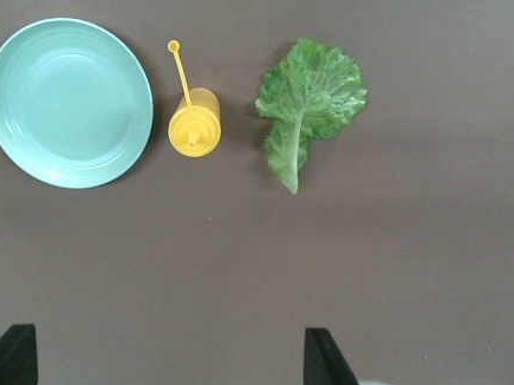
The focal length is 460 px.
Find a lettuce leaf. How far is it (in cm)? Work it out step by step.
Location: (313, 93)
Edge pixels: (266, 151), (343, 54)
Span in pixels = √((343 - 266)² + (151 - 54)²) = 124 px
True span ≈ 14.1 cm
Distance from the camera = focal length × true span / span in pixels = 460 × 14.1 / 124 = 52.3 cm
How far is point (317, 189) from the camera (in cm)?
57.3
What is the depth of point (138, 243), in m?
0.606
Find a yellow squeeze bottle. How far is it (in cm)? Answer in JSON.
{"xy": [195, 122], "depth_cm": 40.5}
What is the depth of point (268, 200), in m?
0.580
